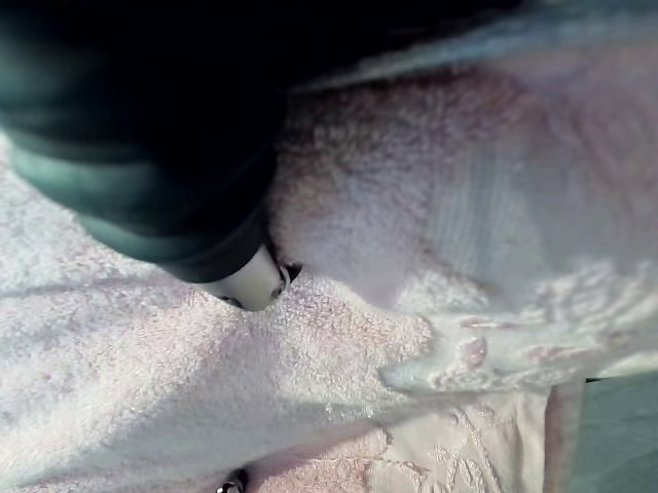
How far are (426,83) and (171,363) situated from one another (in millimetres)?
135

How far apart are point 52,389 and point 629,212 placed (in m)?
0.242

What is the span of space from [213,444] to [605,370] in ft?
0.731

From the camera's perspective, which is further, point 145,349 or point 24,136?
point 145,349

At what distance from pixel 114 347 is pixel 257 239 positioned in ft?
0.255

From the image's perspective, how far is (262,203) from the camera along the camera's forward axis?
9.0 centimetres

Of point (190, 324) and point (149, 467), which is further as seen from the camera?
point (149, 467)

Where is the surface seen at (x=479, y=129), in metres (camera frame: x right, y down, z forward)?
(0.052, -0.042, 0.101)

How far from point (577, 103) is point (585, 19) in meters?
0.024

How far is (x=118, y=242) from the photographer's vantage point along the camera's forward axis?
6.9cm

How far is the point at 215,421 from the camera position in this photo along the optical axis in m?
0.157

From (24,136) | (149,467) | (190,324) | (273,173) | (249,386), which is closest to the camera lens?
(24,136)

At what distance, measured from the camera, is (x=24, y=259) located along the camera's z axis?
10.5cm

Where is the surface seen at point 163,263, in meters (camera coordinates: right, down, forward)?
(-0.040, 0.001, 0.080)

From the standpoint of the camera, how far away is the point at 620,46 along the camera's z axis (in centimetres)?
8.9

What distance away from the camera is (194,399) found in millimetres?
141

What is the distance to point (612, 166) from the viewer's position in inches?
4.35

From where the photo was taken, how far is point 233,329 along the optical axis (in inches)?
4.84

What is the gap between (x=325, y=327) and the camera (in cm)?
13.0

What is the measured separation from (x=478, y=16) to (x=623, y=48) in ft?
0.175

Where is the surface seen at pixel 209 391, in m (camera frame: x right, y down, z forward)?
(-0.051, 0.061, 0.140)

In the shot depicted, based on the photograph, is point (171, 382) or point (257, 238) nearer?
point (257, 238)

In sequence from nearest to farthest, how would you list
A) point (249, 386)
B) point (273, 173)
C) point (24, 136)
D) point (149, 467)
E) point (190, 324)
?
point (24, 136)
point (273, 173)
point (190, 324)
point (249, 386)
point (149, 467)
